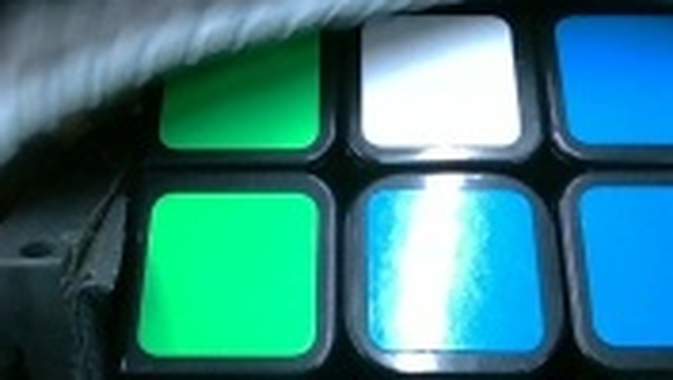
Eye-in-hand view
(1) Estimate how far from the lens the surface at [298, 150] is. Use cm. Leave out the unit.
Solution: 8.6
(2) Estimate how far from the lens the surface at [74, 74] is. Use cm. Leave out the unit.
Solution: 9.7
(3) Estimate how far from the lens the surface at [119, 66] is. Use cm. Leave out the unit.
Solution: 9.5
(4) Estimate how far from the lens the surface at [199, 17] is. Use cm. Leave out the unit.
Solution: 9.8
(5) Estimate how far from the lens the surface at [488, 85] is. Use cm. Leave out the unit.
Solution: 8.9
